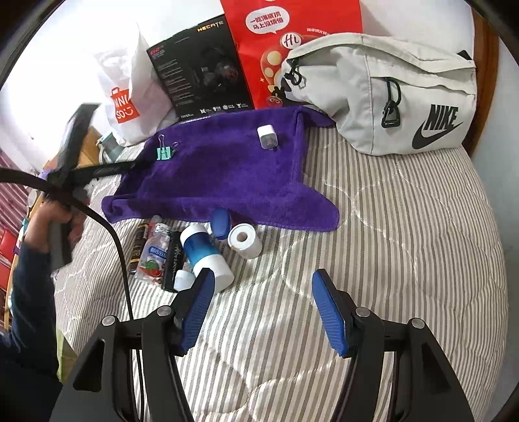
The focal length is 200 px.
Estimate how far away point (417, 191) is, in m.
0.212
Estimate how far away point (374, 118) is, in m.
0.202
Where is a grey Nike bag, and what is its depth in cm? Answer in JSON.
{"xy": [393, 95], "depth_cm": 16.9}
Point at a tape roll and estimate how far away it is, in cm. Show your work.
Position in the image: (244, 241)
Opposite edges: (235, 225), (252, 258)
Span in the image = √((252 − 235)² + (258 − 225)²) = 37 px
Physical span ≈ 3.9 cm
Depth = focal length × physical span / span in the image = 200 × 3.9 / 37 = 21.1 cm
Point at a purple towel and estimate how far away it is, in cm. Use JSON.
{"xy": [220, 164], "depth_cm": 31.1}
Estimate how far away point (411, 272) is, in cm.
16.8
